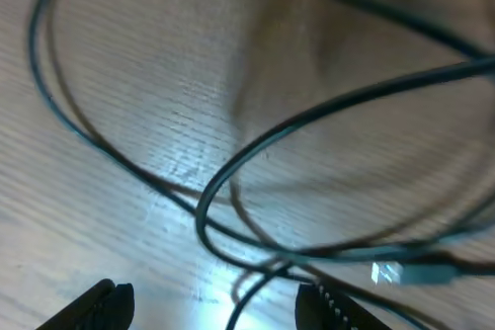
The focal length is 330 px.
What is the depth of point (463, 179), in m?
0.159
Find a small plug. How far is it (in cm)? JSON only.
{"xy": [400, 272], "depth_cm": 17.7}
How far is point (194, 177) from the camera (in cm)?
18.1
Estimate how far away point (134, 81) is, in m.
0.168
